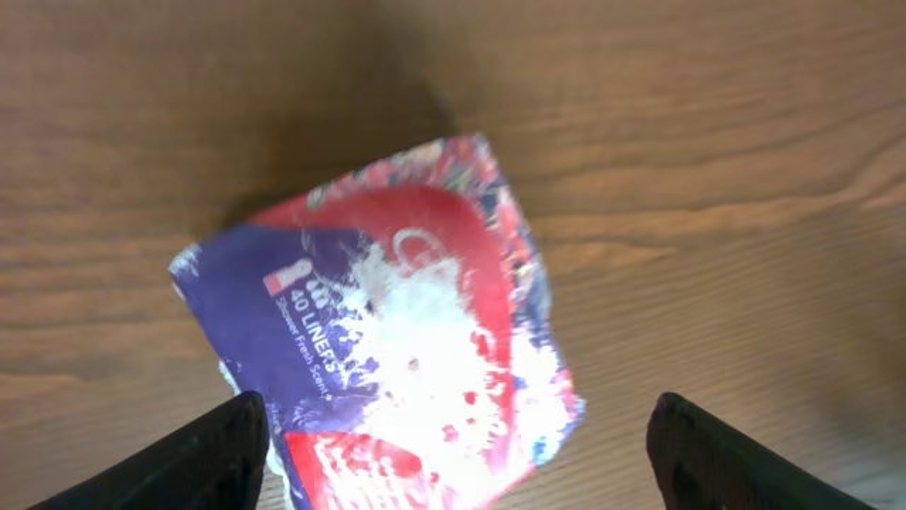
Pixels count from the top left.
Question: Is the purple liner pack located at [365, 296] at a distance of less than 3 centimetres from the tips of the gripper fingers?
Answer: No

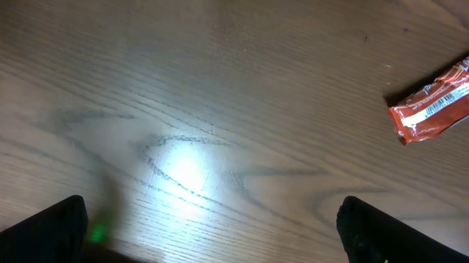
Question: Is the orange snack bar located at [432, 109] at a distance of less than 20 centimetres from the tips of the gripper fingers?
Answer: No

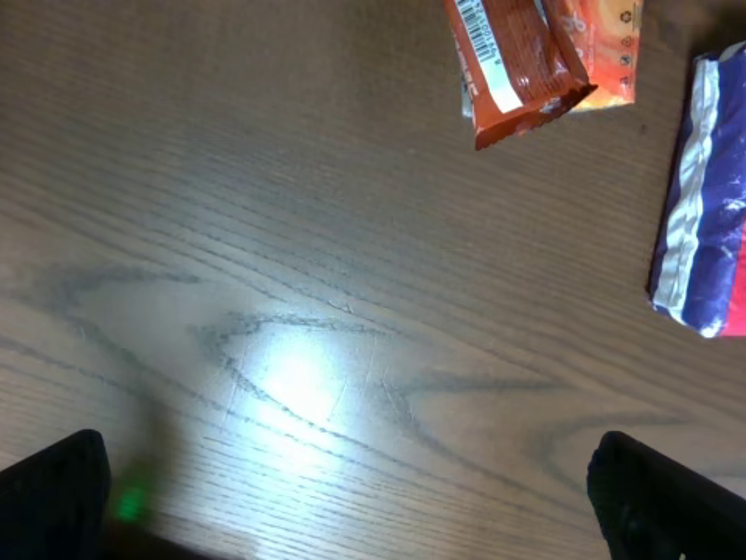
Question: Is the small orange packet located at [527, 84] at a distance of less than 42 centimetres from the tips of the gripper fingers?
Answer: Yes

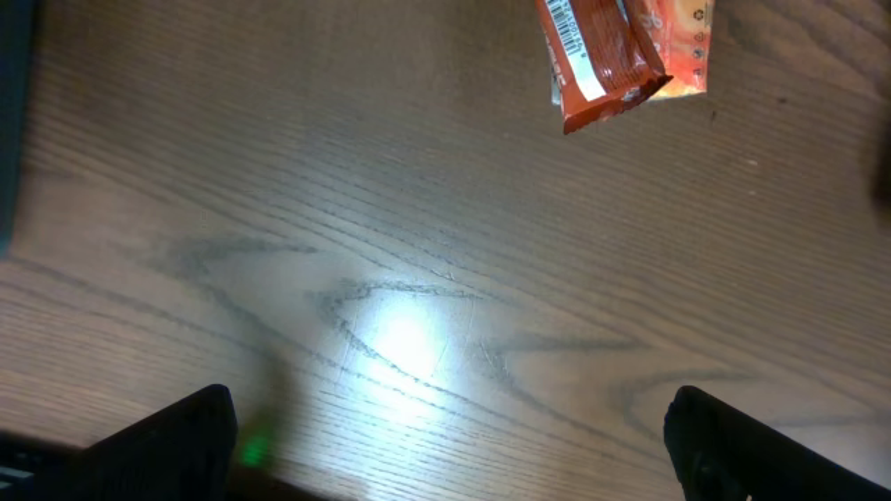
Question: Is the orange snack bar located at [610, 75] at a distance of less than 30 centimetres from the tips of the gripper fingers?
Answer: Yes

